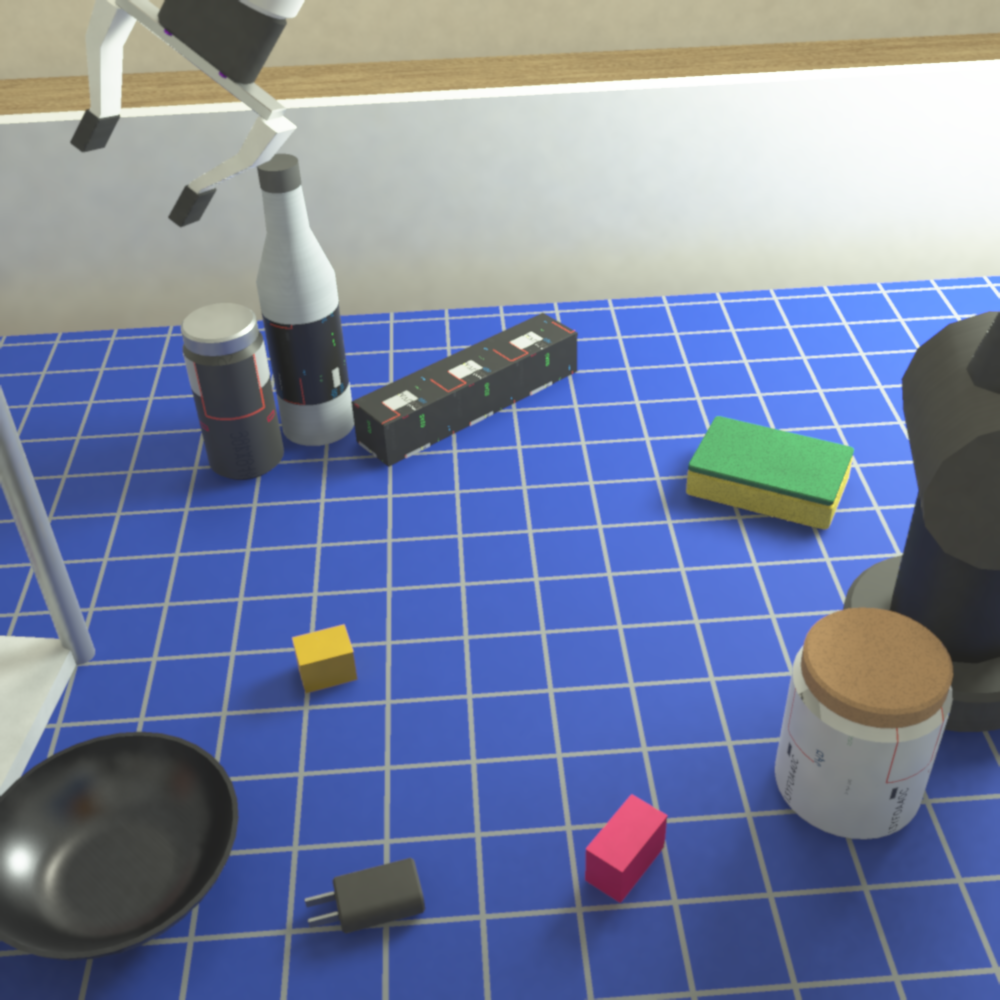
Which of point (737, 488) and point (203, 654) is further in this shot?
point (737, 488)

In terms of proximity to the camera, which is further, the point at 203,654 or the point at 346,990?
the point at 203,654

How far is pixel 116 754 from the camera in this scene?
0.701 m

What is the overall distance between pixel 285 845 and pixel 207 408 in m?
0.357

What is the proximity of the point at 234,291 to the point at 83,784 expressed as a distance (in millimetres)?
617

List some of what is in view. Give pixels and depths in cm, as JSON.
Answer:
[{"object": "bottle", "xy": [301, 314], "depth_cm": 89.9}, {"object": "sponge", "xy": [770, 471], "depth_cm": 88.5}]

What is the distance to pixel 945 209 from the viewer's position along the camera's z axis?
1.180 meters

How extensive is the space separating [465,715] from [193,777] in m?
0.169

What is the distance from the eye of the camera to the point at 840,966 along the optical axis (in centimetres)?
61.5

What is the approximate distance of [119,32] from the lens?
0.615 meters

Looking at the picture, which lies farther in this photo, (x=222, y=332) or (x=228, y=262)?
(x=228, y=262)

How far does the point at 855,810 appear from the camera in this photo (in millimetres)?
651

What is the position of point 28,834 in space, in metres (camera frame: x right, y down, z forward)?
(-0.266, 0.189, 0.673)

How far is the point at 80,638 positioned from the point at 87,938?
21.5 centimetres

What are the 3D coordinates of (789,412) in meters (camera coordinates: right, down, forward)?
(0.241, -0.073, 0.992)

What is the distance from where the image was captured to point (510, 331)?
40.37 inches

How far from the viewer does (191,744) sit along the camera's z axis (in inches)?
27.26

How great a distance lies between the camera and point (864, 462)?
93.7 cm
